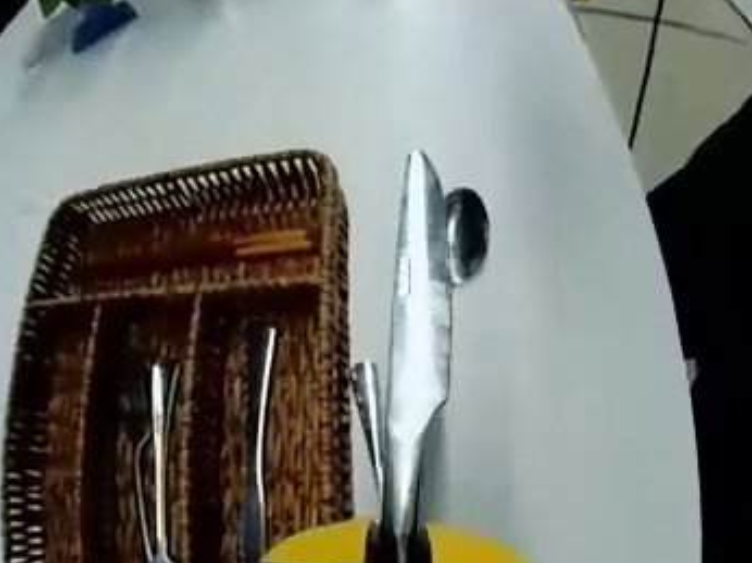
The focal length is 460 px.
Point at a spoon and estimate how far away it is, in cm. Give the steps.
Pixel: (466, 214)
Endpoints: (465, 187), (470, 278)
Size in pixels = √((470 - 465)² + (278 - 187)²) = 91 px
True size ≈ 6.1 cm
Distance = focal length · true size / size in pixels = 460 · 6.1 / 91 = 30.8 cm
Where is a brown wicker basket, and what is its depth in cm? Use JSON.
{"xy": [142, 274], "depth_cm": 31.7}
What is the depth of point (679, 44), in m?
1.446
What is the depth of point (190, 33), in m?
0.462
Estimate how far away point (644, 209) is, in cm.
32.1
